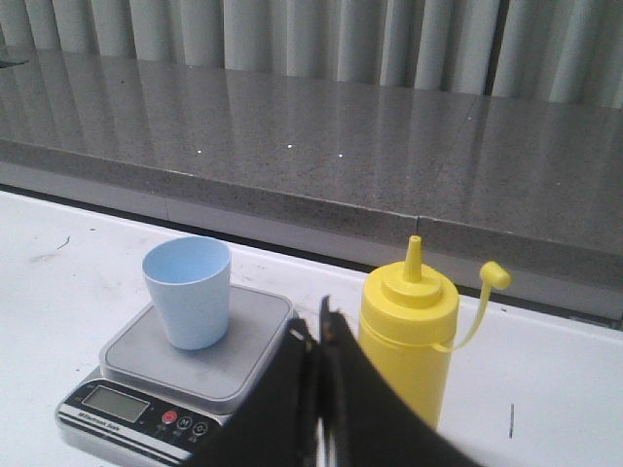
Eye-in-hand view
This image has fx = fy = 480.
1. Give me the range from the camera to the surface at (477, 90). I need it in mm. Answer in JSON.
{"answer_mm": 1046}
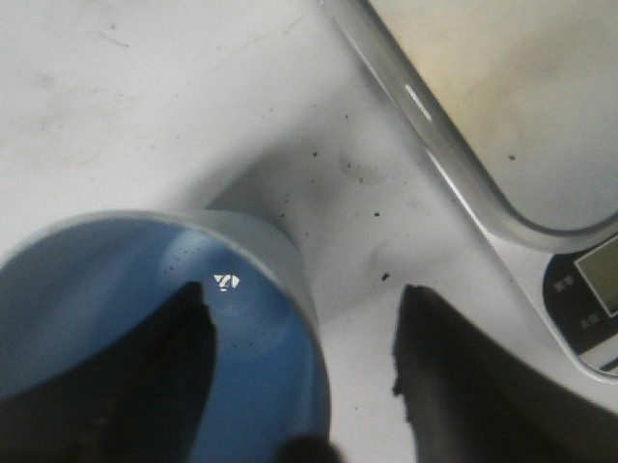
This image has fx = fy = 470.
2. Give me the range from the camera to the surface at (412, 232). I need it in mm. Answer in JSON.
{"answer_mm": 165}
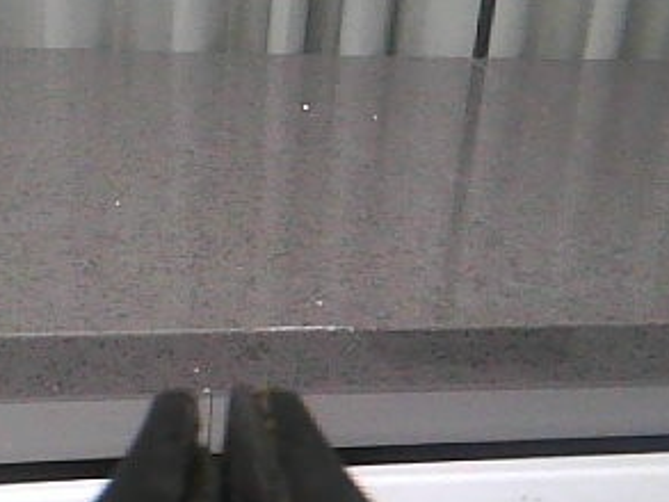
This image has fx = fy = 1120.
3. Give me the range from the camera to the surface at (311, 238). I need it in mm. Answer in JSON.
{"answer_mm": 747}
